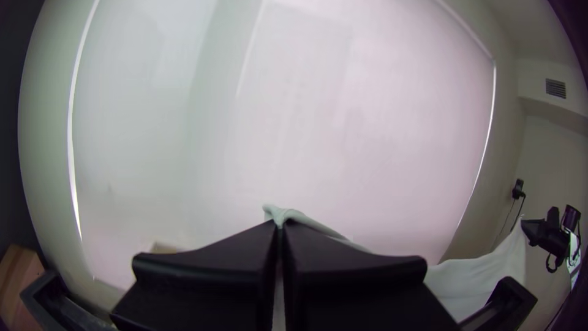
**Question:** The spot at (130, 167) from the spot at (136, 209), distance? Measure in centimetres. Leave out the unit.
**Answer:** 14.8

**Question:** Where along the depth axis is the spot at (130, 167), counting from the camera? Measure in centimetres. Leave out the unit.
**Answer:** 53.6

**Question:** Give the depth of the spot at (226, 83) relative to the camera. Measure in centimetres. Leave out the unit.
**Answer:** 51.1

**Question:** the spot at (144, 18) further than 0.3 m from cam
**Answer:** yes

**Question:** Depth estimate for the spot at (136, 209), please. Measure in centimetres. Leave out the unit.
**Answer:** 57.8

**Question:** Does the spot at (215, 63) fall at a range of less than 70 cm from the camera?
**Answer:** yes

